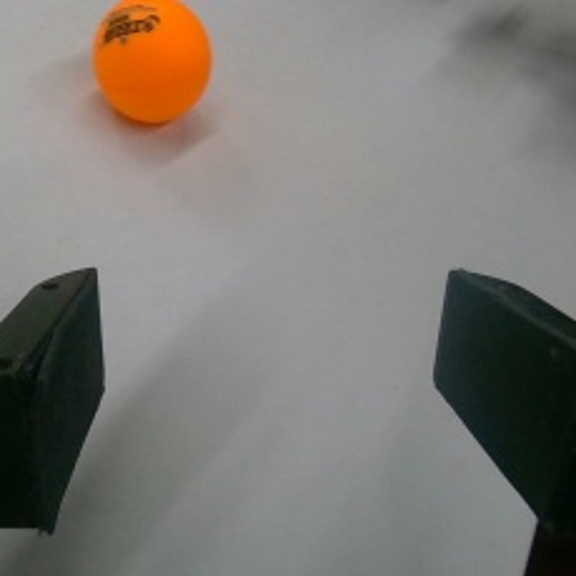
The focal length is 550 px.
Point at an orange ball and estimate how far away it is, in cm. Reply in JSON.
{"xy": [151, 41], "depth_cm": 16.4}
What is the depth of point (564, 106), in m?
0.294
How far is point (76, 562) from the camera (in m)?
0.117
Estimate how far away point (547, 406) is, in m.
0.076
